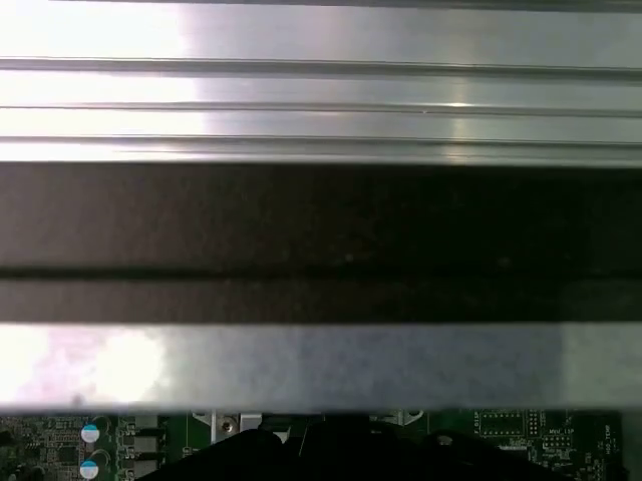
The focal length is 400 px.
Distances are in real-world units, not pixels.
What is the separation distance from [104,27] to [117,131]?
5.3cm

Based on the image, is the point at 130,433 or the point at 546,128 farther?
the point at 546,128

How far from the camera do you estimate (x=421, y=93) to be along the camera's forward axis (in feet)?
0.675

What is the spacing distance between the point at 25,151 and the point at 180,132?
0.080 meters

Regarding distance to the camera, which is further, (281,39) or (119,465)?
(281,39)

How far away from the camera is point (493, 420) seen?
0.179m

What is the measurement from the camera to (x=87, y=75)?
0.199 m

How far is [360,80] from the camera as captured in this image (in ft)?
0.672

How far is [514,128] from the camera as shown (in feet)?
0.673

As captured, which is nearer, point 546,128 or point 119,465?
point 119,465

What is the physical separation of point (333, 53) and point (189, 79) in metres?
0.075

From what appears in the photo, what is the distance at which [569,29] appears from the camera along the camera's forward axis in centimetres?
20.4

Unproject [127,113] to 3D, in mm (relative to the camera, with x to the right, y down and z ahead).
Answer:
(-98, -68, 202)

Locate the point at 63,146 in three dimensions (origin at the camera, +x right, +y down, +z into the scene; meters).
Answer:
(-0.131, -0.051, 0.202)

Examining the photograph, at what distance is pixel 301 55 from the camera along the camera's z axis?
0.665 feet

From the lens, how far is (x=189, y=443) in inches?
6.92

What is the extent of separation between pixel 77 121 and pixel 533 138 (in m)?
0.234

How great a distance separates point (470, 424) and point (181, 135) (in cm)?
19.7

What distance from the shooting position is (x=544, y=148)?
205 millimetres

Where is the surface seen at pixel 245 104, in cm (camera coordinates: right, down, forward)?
(-3.8, -7.2, 20.3)

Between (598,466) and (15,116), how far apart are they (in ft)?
1.073
